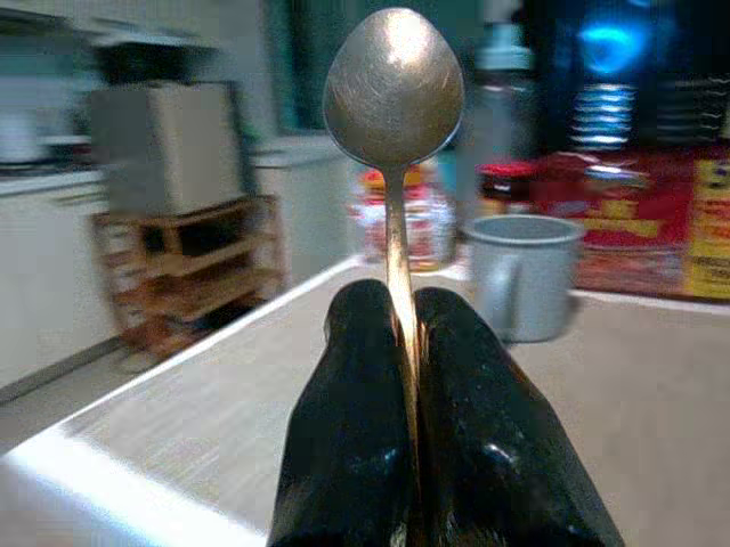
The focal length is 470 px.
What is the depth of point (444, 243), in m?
0.485
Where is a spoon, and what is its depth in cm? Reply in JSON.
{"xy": [392, 86], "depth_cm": 12.6}
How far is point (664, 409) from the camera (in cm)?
25.9
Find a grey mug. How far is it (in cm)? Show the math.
Position in the image: (522, 275)
Opposite edges: (470, 278), (573, 278)
Size in the image = 573 - 470 = 103 px
Real size ≈ 7.1 cm
Depth = focal length * real size / size in the image = 470 * 7.1 / 103 = 32.4 cm
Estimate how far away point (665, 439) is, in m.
0.237
